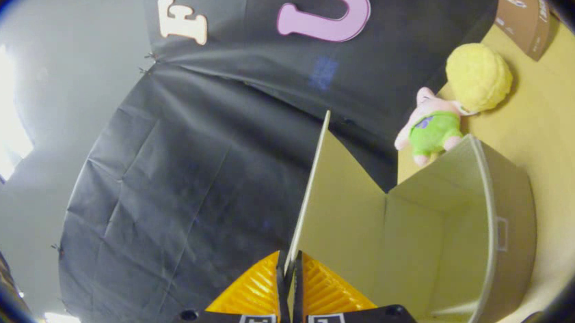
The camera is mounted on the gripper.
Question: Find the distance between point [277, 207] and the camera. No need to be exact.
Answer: It's roughly 0.77 metres from the lens.

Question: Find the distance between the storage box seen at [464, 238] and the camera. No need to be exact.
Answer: It's roughly 0.28 metres from the lens.

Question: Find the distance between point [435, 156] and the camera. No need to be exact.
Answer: It's roughly 0.44 metres from the lens.

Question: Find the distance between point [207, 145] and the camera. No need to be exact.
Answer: It's roughly 0.84 metres from the lens.

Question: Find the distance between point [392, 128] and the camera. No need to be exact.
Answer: It's roughly 0.87 metres from the lens.

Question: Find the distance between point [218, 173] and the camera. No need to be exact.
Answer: It's roughly 0.80 metres from the lens.

